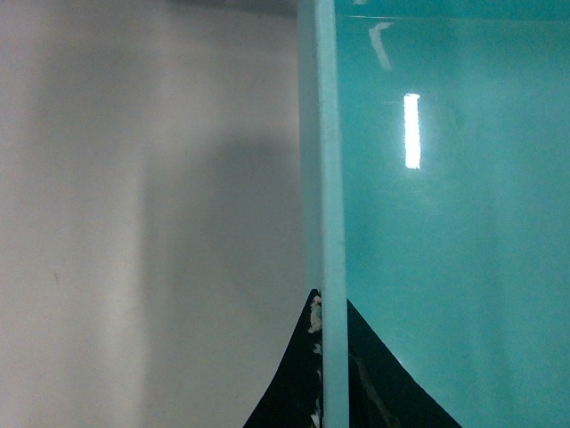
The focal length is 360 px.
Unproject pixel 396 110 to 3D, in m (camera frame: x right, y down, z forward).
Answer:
(0.049, -0.052, 0.167)

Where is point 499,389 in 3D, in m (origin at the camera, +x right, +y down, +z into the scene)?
(0.091, 0.073, 0.157)

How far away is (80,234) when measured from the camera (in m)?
0.24

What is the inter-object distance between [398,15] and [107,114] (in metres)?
0.21

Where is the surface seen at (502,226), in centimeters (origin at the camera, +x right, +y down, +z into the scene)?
(9.9, 0.2, 16.7)

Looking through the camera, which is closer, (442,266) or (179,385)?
(442,266)

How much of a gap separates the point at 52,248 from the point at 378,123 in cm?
21.5

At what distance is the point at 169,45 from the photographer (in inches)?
10.89

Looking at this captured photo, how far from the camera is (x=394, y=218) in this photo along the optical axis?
161mm

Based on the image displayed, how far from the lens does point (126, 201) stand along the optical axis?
25.2 cm

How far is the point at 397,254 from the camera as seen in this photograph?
6.28 inches

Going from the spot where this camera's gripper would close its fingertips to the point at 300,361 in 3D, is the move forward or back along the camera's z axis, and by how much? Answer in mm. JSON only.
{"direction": "back", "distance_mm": 30}

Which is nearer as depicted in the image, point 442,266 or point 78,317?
point 442,266

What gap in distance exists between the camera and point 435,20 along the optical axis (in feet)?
0.57

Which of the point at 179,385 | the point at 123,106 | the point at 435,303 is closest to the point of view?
the point at 435,303

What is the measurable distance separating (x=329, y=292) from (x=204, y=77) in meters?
0.24

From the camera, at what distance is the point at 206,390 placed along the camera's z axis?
20.9 centimetres

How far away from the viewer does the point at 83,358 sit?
219 mm

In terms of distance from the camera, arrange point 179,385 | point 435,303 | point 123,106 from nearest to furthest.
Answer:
point 435,303
point 179,385
point 123,106

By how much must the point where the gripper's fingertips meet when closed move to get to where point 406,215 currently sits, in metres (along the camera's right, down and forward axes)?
(0.043, -0.026, 0.062)

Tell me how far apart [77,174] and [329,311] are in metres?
0.24

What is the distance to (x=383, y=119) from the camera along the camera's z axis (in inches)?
6.53

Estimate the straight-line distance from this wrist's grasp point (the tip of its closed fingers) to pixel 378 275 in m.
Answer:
0.07

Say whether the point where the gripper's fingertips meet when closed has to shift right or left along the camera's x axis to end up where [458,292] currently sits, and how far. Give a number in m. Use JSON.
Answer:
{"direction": "right", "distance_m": 0.066}

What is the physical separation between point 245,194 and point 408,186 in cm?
11.9

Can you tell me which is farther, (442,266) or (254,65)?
(254,65)
